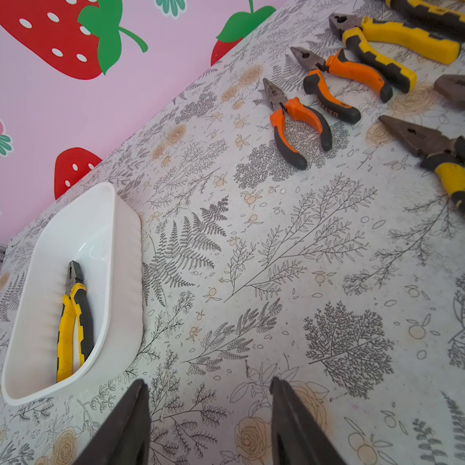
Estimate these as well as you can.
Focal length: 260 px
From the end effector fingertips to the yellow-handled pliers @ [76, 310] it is 11.8 inches.
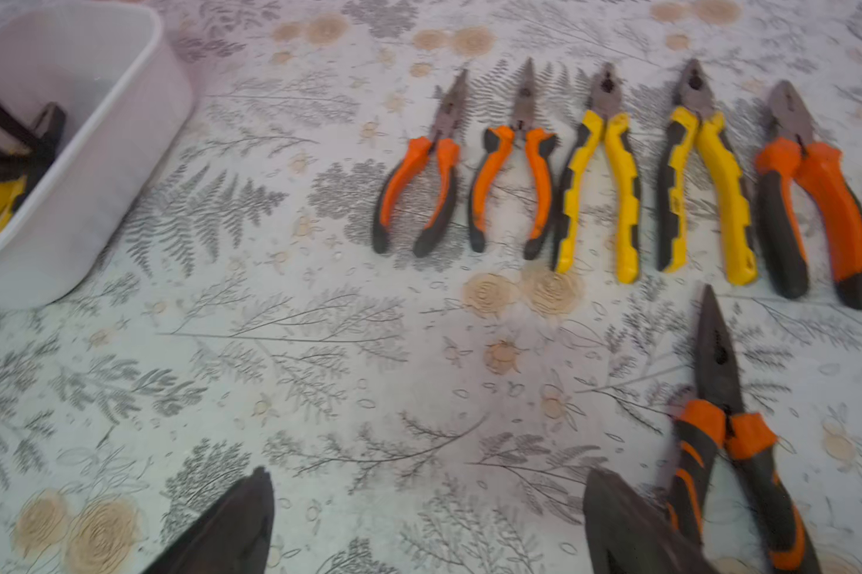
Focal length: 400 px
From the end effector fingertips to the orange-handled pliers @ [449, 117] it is 10.5 inches.
